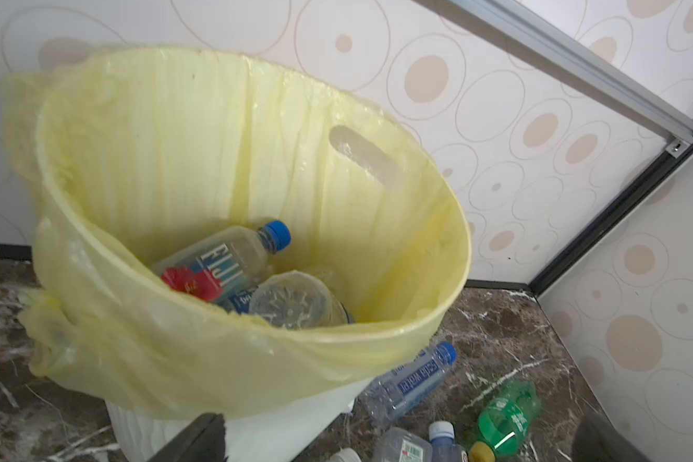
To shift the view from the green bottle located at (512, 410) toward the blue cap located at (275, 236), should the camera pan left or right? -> left
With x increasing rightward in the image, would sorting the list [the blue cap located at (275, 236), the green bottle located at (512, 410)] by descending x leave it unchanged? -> no
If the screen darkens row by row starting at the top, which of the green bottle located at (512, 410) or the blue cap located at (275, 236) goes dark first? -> the blue cap
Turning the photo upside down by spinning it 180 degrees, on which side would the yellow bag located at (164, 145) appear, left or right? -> right
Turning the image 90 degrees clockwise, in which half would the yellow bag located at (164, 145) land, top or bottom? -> top
